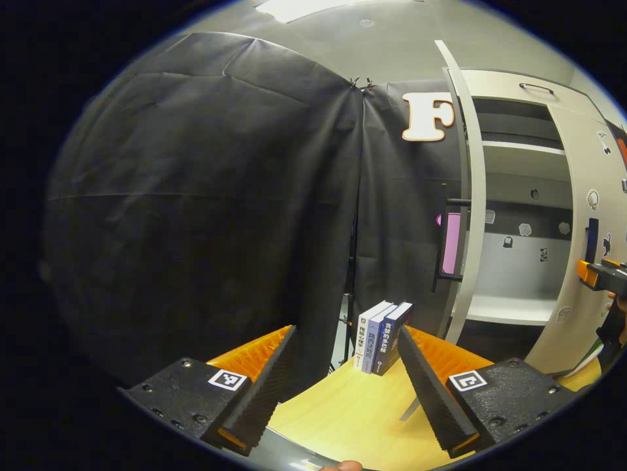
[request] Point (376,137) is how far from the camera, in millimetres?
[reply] 785 millimetres
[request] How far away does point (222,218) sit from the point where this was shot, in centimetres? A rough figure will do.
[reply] 48 centimetres
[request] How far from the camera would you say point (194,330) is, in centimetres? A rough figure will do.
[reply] 43 centimetres
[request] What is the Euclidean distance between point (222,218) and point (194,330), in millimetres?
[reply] 335 millimetres
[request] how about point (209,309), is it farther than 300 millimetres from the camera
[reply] Yes
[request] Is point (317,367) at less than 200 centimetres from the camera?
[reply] Yes
